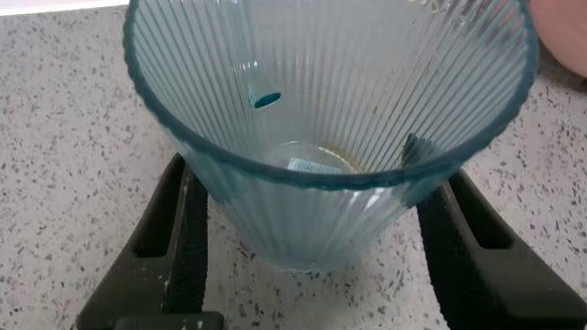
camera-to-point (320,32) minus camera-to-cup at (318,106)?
Approximately -0.028 m.
